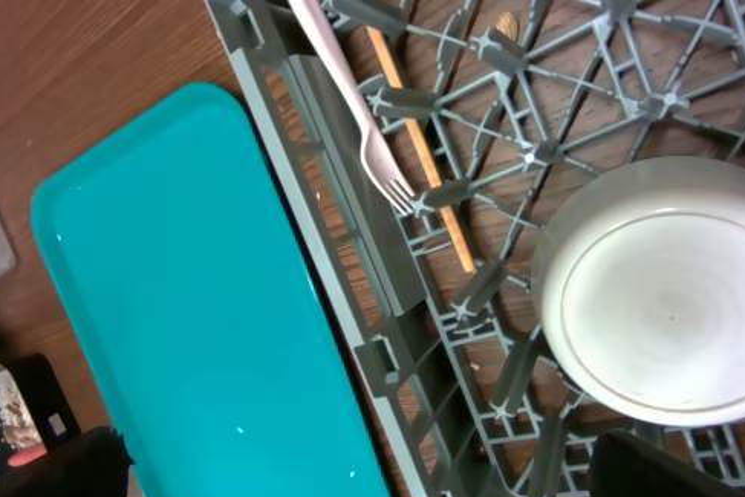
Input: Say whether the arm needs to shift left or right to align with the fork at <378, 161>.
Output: right
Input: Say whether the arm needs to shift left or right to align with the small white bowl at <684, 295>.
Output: right
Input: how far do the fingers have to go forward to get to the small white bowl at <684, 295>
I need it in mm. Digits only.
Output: 96
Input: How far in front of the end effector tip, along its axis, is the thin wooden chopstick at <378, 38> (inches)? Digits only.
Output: 9.3
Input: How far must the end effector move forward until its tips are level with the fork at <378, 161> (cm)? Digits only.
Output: 23.2
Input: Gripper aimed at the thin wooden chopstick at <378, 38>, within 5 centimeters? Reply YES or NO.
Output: NO
